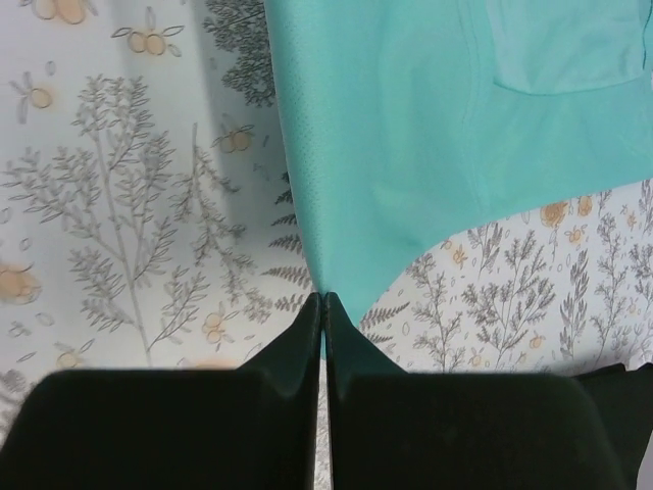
Okay, point (87, 80) versus point (400, 227): which one's closer to the camera?

point (87, 80)

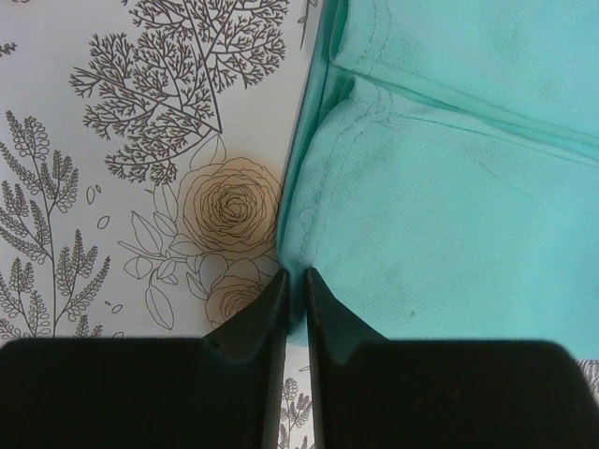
Okay, point (403, 314) versus point (42, 179): which one's closer to the camera?

point (42, 179)

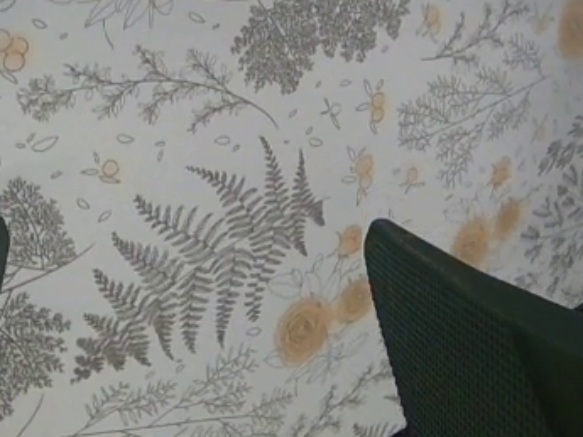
Okay, point (348, 432) versus point (75, 105): which one's closer to the camera?

point (75, 105)

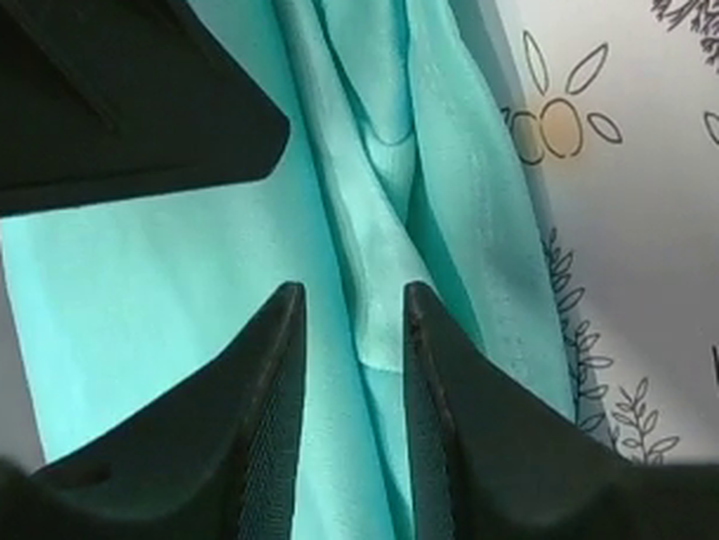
Okay, point (394, 477) versus point (394, 53): which one's closer to the camera?

point (394, 53)

